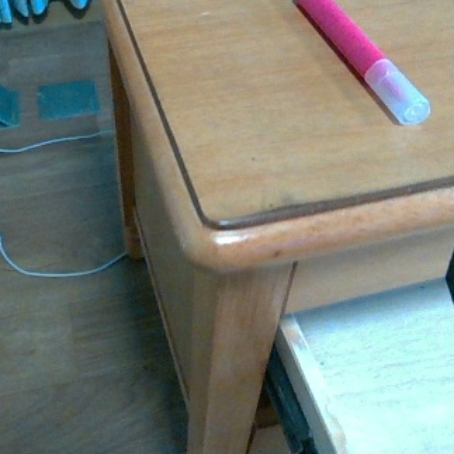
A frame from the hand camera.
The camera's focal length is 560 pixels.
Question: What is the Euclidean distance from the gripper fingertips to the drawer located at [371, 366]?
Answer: around 335 mm

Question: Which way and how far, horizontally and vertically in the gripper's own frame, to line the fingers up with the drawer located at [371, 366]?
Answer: 136 mm to the right, then 248 mm down

